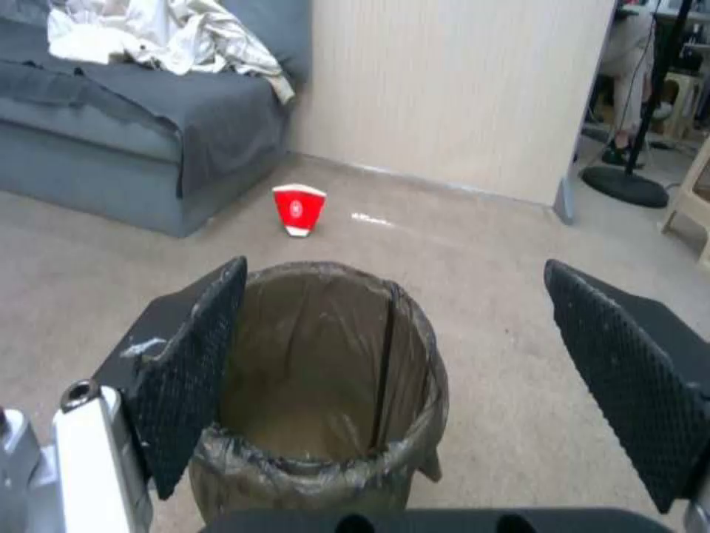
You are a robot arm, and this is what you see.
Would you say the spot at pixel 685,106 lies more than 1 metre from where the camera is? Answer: yes
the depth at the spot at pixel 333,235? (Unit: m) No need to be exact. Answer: 1.11 metres
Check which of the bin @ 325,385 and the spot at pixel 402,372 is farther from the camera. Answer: the bin @ 325,385
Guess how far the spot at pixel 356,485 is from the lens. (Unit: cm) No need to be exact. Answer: 26 centimetres
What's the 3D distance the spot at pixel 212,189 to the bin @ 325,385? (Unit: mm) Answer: 724 millimetres
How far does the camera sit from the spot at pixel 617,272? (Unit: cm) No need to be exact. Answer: 114 centimetres
